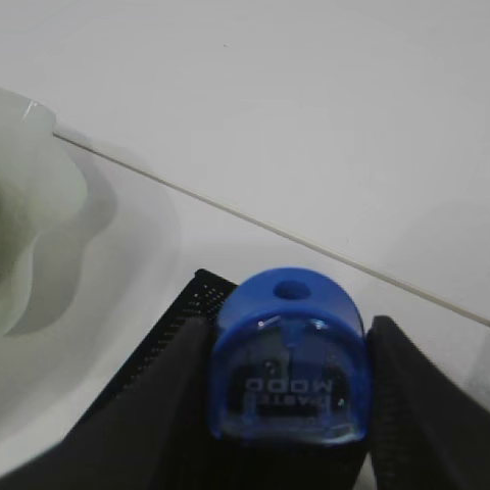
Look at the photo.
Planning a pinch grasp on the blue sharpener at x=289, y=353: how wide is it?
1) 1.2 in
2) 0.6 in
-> 1
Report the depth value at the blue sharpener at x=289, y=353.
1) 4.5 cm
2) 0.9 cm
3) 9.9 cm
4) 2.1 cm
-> 3
